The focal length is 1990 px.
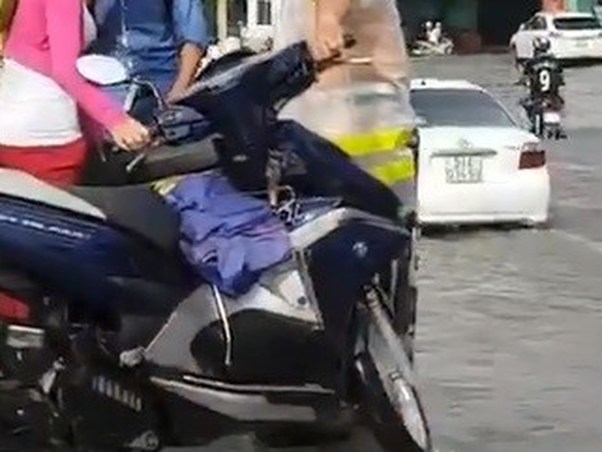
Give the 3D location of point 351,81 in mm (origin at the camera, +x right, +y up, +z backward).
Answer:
(154, 445, -6183)

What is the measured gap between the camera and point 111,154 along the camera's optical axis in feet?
18.8

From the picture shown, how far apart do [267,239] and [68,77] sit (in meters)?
0.75

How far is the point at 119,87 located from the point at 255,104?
850 mm

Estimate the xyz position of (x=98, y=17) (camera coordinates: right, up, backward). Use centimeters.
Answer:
(-69, 71, -678)

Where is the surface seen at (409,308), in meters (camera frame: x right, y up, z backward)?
(0.34, -0.26, -6.36)

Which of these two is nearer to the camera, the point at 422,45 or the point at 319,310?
the point at 319,310

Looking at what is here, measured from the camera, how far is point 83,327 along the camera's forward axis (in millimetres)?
5291

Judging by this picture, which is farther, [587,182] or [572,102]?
[572,102]

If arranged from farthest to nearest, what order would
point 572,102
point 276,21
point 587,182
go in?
point 572,102 → point 587,182 → point 276,21

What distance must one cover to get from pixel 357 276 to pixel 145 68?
1602 mm

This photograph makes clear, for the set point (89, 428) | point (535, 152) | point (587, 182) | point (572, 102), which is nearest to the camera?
point (89, 428)

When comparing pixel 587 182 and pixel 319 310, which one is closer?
pixel 319 310

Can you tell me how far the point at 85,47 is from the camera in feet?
19.3

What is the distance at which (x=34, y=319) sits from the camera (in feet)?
17.2

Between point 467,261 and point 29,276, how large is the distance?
390 inches

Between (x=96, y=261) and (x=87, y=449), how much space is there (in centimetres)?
50

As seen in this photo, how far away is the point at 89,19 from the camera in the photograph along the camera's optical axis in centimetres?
621

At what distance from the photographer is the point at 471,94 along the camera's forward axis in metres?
17.4

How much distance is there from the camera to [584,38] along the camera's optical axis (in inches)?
2126

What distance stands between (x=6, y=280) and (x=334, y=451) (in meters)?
1.35

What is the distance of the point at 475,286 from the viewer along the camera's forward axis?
44.6 ft

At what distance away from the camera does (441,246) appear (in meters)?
15.8
